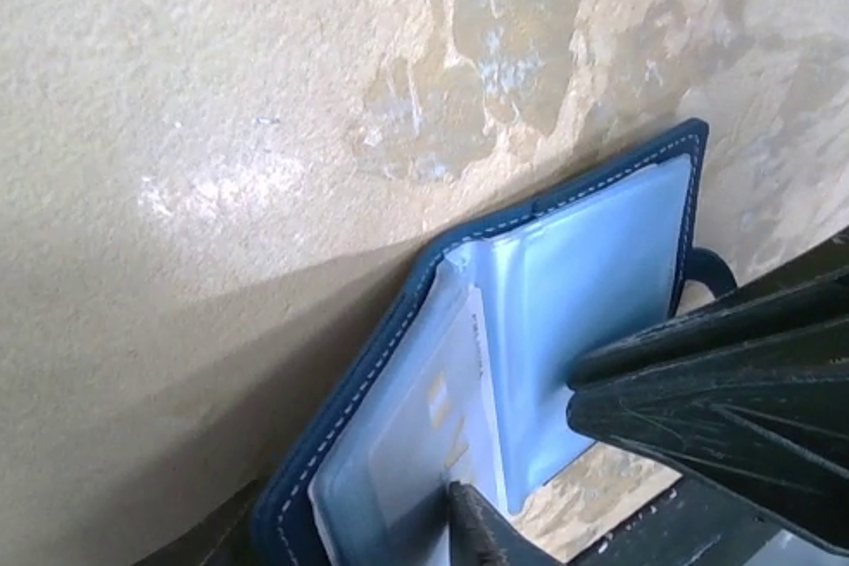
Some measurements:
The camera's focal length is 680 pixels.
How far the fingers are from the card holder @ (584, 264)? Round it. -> Roughly 8 centimetres.
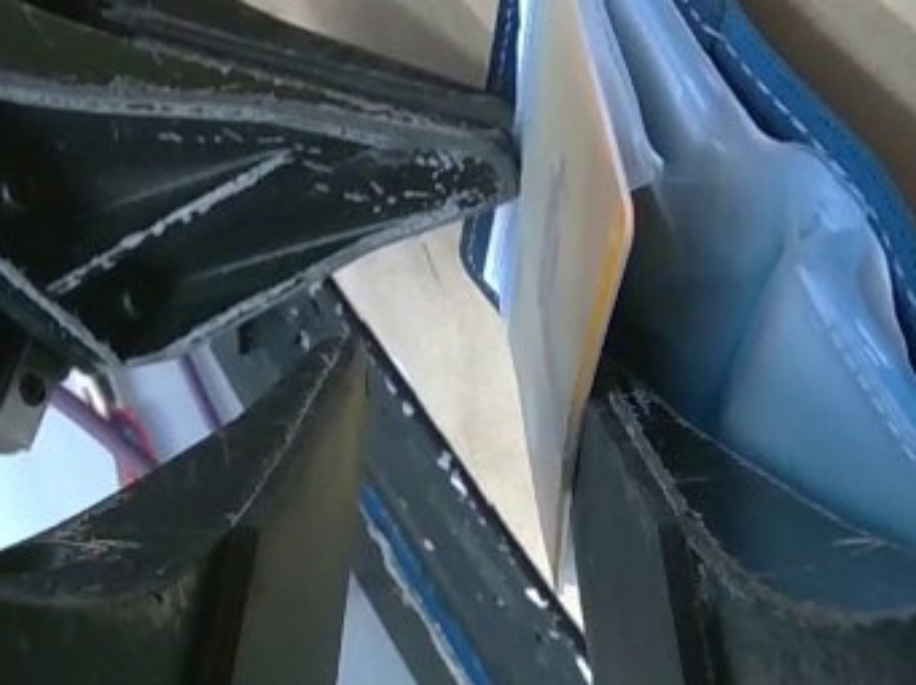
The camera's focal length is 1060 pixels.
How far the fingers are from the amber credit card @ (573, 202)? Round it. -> Roughly 3 centimetres.
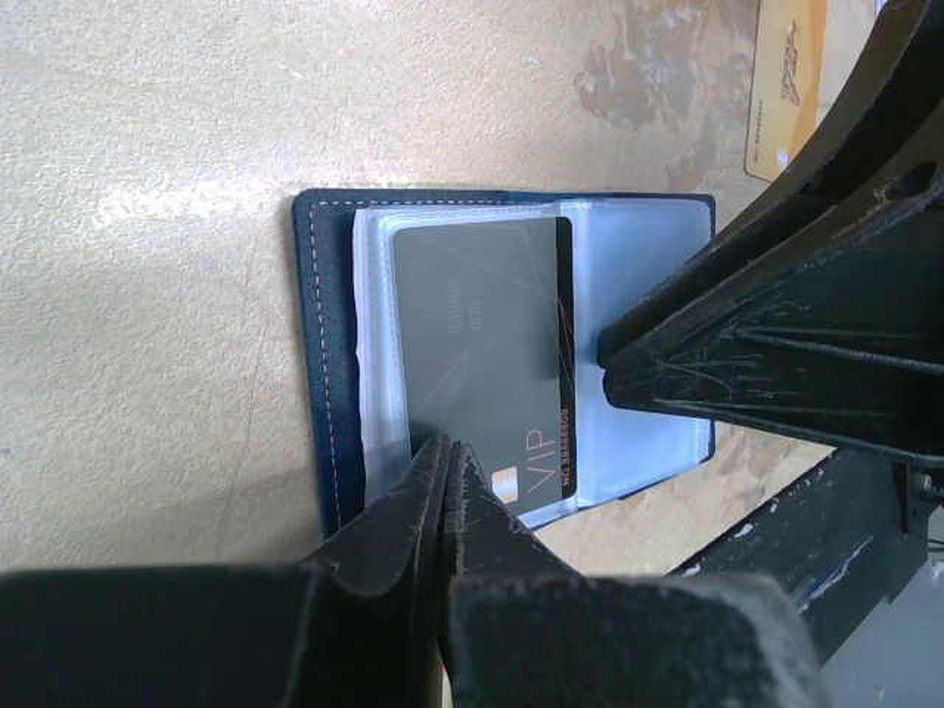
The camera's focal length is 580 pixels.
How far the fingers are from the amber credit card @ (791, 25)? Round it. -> Roughly 24 centimetres.
